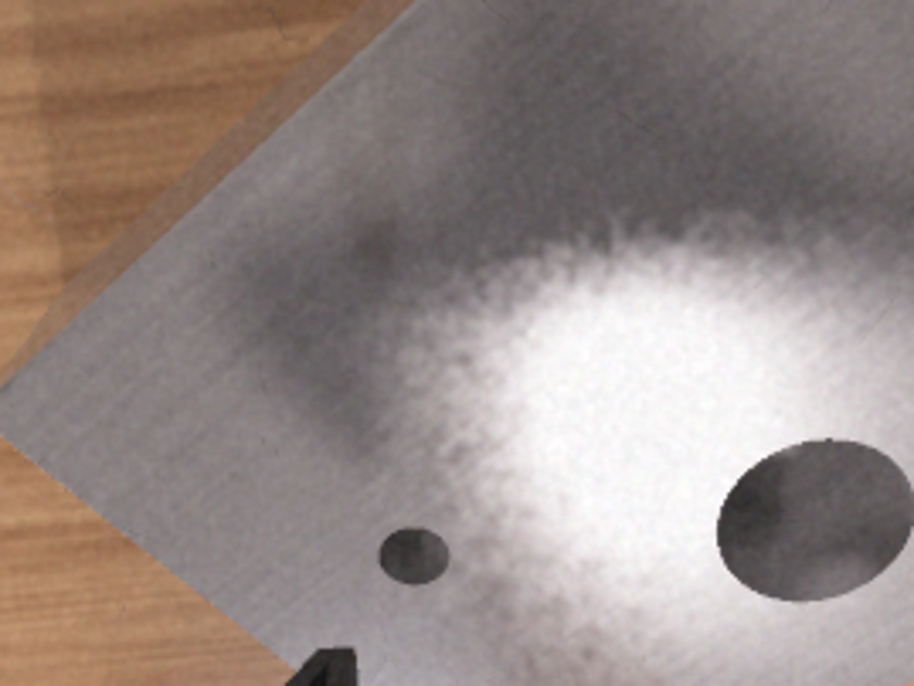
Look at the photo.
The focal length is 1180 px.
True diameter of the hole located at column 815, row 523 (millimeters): 21
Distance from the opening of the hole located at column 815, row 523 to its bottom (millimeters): 17
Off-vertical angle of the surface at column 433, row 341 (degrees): 90
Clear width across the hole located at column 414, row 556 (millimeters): 8
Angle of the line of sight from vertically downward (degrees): 26
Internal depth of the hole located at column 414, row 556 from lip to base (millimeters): 7
